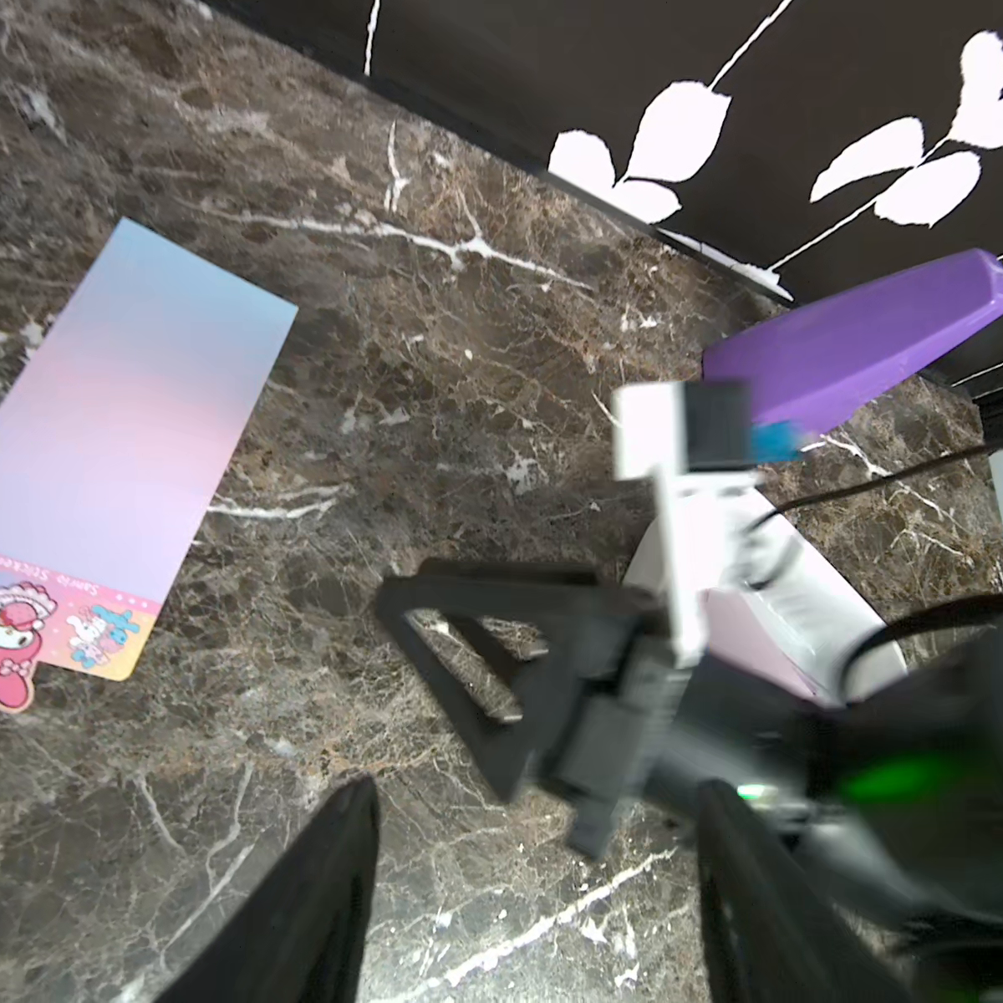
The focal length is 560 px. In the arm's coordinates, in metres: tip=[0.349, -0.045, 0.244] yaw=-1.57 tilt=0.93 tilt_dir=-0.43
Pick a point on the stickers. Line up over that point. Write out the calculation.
Stickers: pixel (109, 435)
Going straight down, the gripper lands at: (303, 737)
Offset right in the picture ≈ -0.108 m
Offset up in the picture ≈ 0.132 m
Picture right, in the arm's axes = (cos(yaw), sin(yaw)) = (cos(-1.57), sin(-1.57)) = (0.001, -1.000)
Picture up, in the arm's axes = (-sin(yaw), cos(yaw)) = (1.000, 0.001)
Move = offset right * picture right + offset up * picture up = -0.108 * (0.001, -1.000) + 0.132 * (1.000, 0.001) = (0.132, 0.108) m
Target = tip + move = (0.349, -0.045) + (0.132, 0.108) = (0.481, 0.063) m
Length of the move = sqrt(0.132^2 + 0.108^2) = 0.171 m
Lined up already (within 0.02 m)? 0.171 >= 0.02, so no
